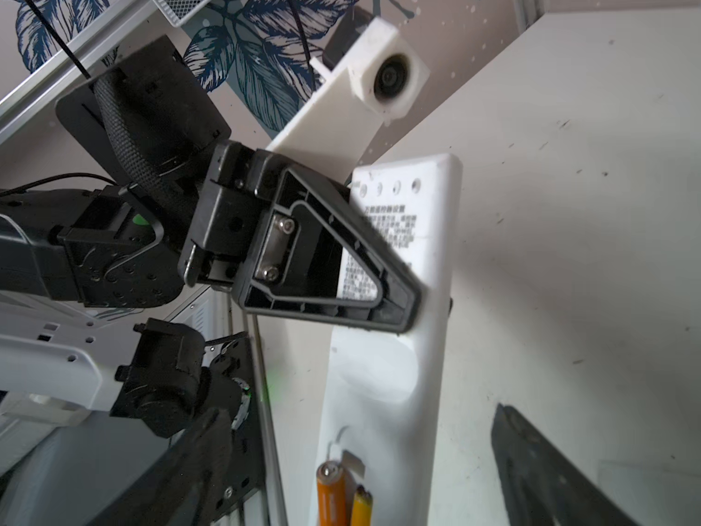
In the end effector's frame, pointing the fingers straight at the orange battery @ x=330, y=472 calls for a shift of 1.0 cm left and 3.6 cm down.
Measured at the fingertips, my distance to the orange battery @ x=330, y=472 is 3.8 cm.
